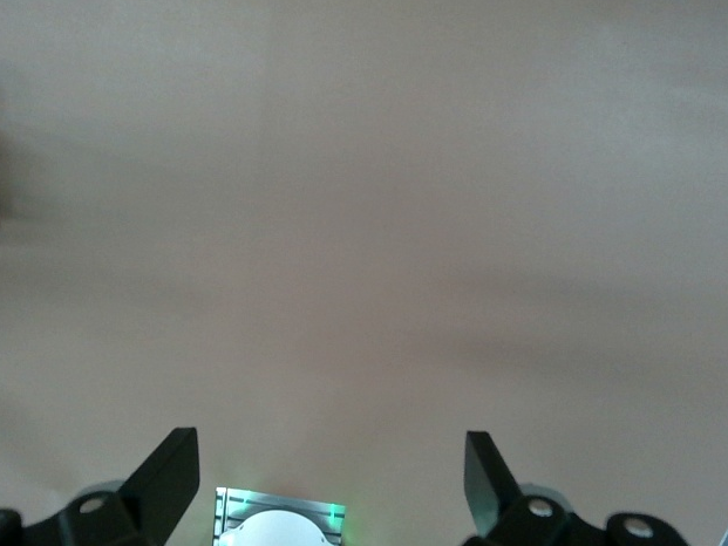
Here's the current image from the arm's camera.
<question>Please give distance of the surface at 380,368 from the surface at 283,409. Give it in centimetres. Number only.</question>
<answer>15.0</answer>
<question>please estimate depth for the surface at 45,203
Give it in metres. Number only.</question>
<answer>0.557</answer>
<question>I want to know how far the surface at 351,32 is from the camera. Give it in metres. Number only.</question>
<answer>0.493</answer>
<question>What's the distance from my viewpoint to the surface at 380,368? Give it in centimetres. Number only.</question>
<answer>60.7</answer>
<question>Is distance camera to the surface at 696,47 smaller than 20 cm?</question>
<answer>no</answer>
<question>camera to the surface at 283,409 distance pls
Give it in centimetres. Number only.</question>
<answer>63.0</answer>
